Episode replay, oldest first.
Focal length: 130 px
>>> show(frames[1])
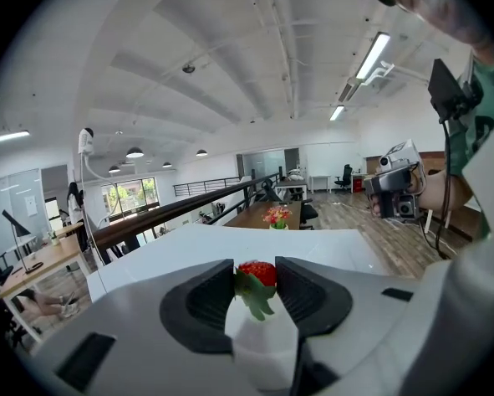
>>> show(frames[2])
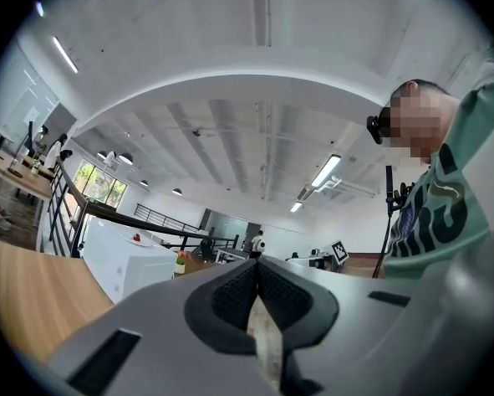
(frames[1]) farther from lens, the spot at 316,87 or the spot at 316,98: the spot at 316,98
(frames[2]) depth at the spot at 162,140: 14 feet
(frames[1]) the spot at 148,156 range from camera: 18 feet
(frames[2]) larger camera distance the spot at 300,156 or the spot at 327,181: the spot at 300,156
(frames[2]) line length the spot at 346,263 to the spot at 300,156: 11 feet
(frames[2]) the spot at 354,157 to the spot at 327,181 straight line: 3 feet
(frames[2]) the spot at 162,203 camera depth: 22 feet
